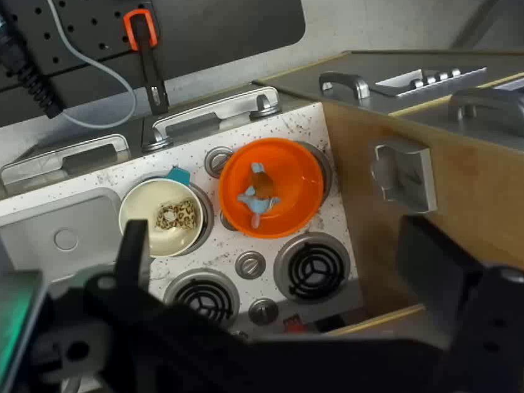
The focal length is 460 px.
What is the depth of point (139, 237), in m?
0.139
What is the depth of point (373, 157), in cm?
54.1
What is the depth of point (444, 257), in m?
0.131
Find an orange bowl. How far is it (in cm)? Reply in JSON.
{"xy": [303, 181], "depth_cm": 68.9}
